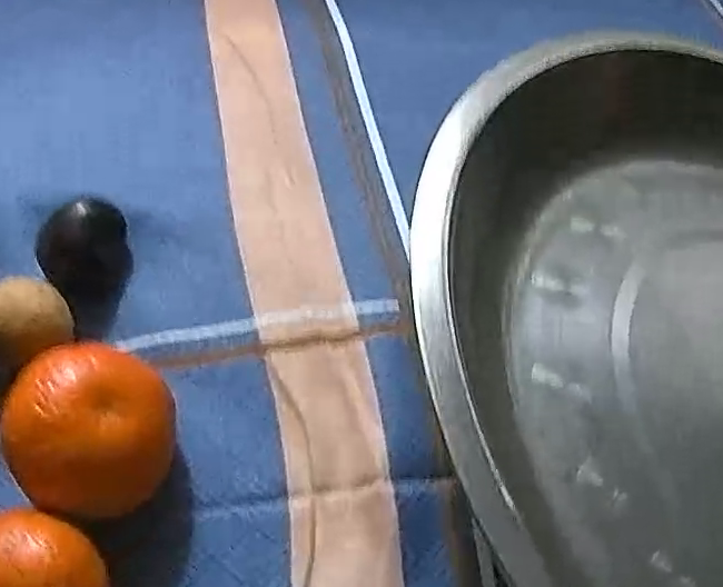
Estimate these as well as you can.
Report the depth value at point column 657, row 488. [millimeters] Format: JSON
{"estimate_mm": 161}
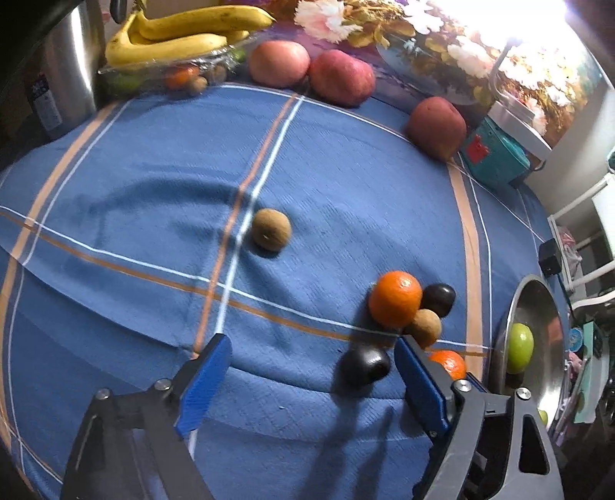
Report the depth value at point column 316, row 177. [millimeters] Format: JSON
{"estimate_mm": 178}
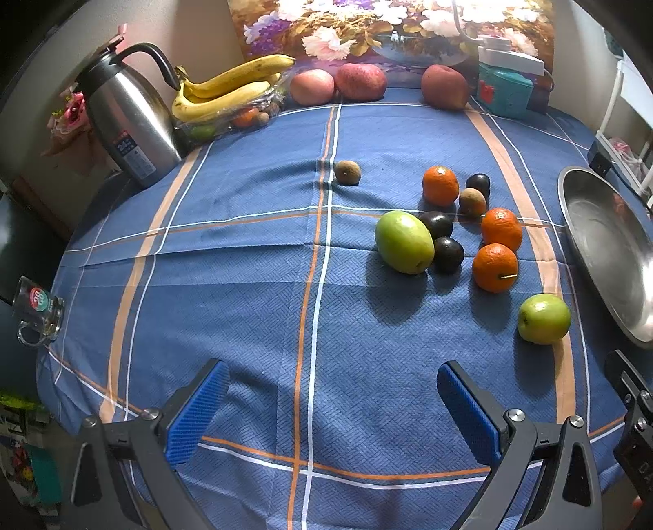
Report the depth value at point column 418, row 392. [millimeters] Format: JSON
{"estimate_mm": 148}
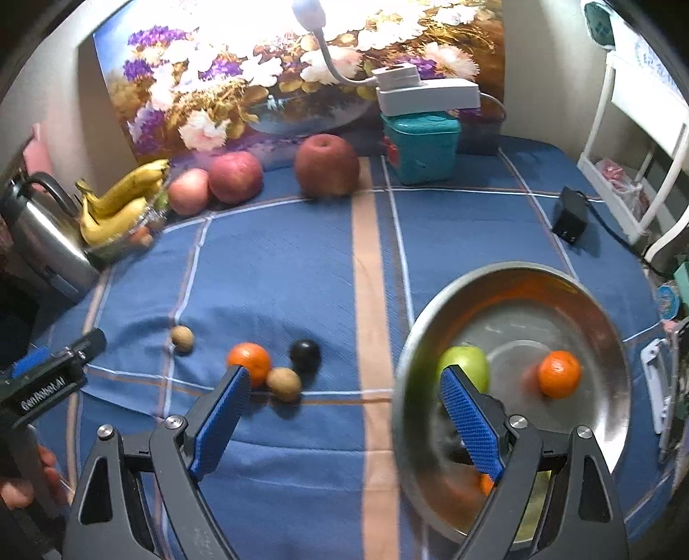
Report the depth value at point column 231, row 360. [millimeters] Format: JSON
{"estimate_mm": 190}
